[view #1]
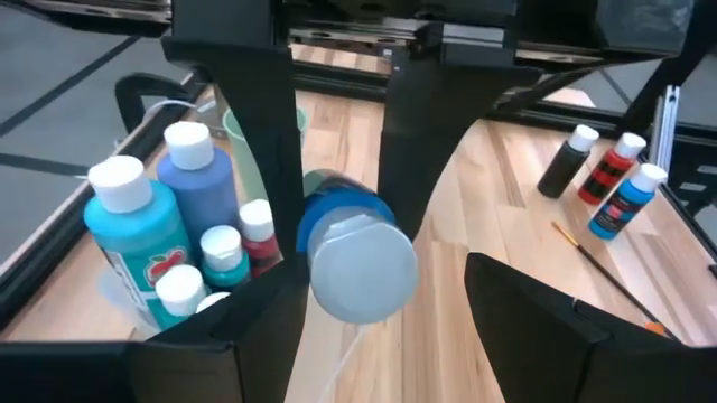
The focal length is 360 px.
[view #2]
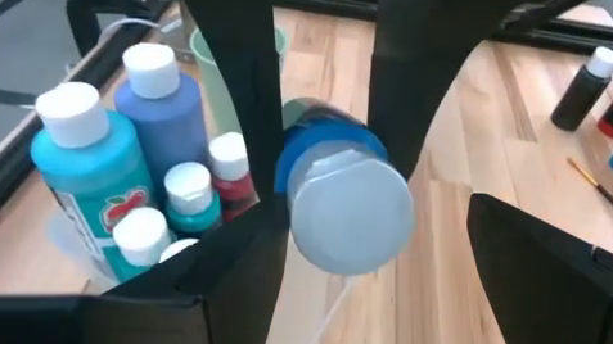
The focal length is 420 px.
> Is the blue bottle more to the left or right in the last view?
left
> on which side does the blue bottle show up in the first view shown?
left
